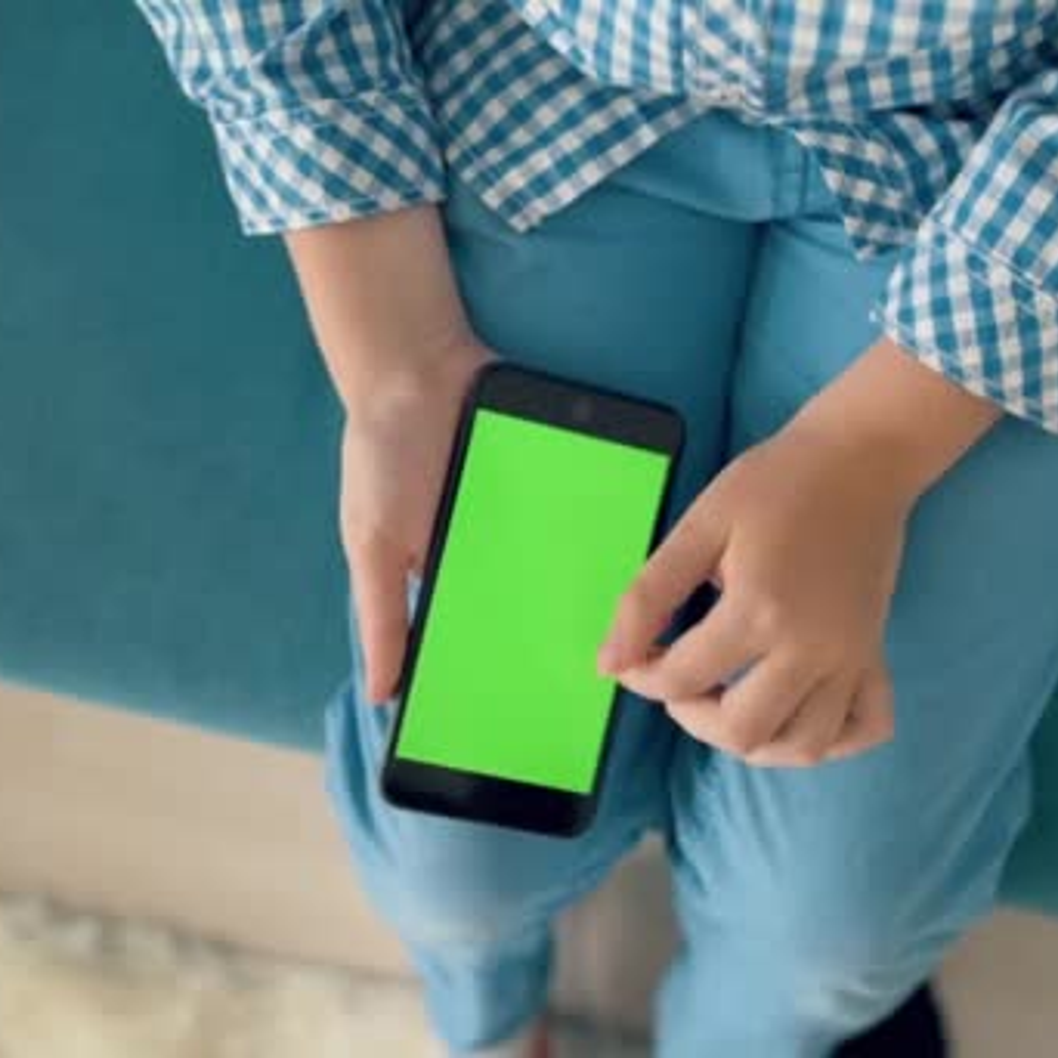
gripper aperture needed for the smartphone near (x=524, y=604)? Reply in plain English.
I'd say 6.1 centimetres.
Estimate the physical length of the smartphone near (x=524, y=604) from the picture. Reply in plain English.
It's about 14.1 centimetres long.
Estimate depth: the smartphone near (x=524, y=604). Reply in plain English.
Depth: 69.7 centimetres.
